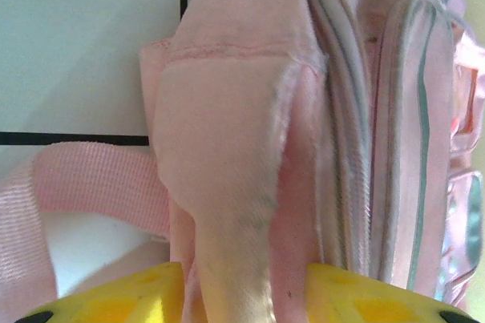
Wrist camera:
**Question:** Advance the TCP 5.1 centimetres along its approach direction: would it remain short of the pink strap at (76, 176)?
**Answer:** No.

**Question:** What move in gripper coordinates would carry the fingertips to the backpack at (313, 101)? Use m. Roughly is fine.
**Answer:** 0.02 right, 0.05 up, 0.01 forward

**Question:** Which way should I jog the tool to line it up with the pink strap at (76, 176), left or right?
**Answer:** left

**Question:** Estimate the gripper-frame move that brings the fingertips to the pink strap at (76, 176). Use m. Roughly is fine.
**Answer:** 0.06 left, 0.02 up, 0.03 forward

